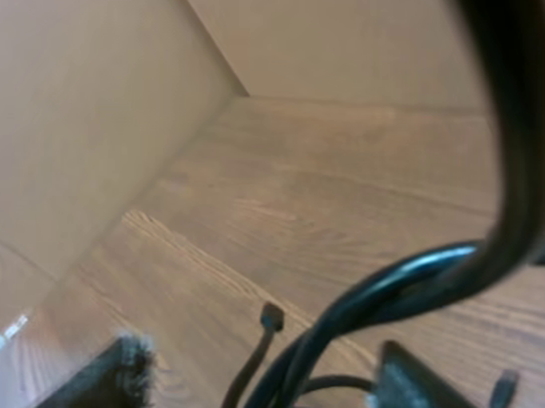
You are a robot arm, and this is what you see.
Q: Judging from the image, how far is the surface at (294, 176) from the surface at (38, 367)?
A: 56.8 centimetres
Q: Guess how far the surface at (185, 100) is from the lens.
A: 103.0 centimetres
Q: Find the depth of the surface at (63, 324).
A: 81.4 centimetres
